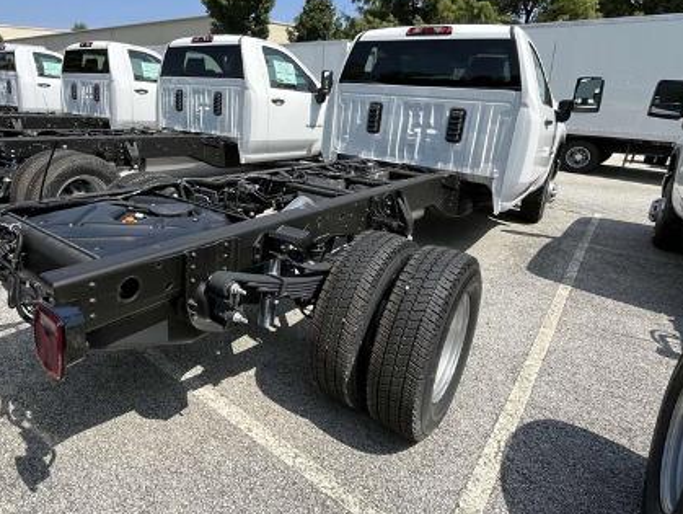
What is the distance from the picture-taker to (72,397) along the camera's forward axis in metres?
2.47

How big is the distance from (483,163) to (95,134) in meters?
4.34

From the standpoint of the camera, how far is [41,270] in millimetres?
2060

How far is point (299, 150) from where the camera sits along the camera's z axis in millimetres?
7911

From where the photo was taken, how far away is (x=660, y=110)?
563cm

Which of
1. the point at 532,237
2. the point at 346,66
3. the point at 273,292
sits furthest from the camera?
the point at 532,237

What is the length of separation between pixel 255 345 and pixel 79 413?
113cm

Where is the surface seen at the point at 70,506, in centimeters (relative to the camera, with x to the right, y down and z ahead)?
(-105, 95, 185)

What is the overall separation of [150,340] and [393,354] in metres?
1.02

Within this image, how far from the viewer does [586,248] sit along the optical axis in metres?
6.00

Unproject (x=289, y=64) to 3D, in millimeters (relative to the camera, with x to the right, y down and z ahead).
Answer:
(-818, -2982, 7251)

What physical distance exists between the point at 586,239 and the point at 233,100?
4.87 metres

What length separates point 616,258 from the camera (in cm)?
573

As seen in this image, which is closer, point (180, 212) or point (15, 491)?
point (15, 491)

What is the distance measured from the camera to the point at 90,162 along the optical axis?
13.3ft

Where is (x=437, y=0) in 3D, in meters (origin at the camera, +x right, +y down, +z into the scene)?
(4.86, -13.22, 24.83)

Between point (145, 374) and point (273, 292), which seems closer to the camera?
point (273, 292)

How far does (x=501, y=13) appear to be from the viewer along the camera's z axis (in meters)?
24.5

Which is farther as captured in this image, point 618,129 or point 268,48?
point 618,129

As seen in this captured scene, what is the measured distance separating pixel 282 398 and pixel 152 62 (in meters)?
8.33

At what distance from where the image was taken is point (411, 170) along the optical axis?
4.88m

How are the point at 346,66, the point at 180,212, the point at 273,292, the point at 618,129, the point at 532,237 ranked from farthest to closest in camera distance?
1. the point at 618,129
2. the point at 532,237
3. the point at 346,66
4. the point at 180,212
5. the point at 273,292

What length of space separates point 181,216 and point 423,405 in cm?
154
